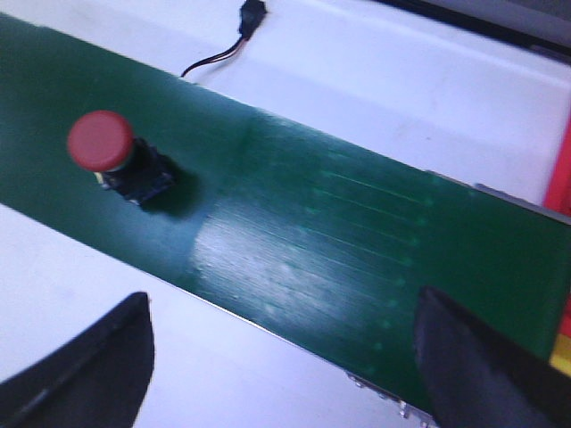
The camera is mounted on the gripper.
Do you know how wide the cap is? Around 3.7 cm, I'd say.
